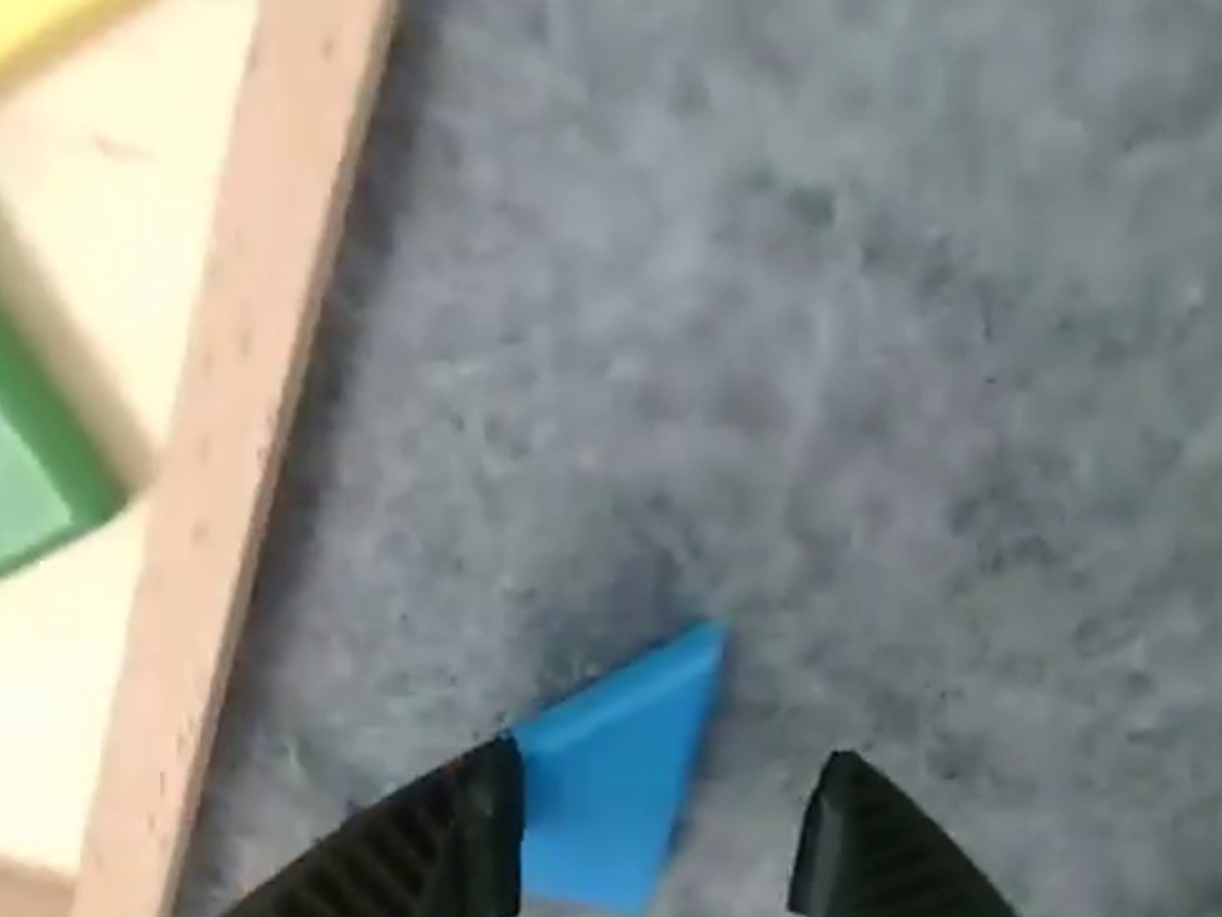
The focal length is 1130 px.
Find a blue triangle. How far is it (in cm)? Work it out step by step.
Location: (607, 757)
Edge pixels: (515, 729), (690, 779)
Apparent span = sqrt((690 - 515)**2 + (779 - 729)**2) = 182 px
True span ~ 1.9 cm
Depth = focal length * true span / apparent span = 1130 * 1.9 / 182 = 11.8 cm
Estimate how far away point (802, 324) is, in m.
0.104
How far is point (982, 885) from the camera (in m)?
0.101
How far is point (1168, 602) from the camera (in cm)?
11.5
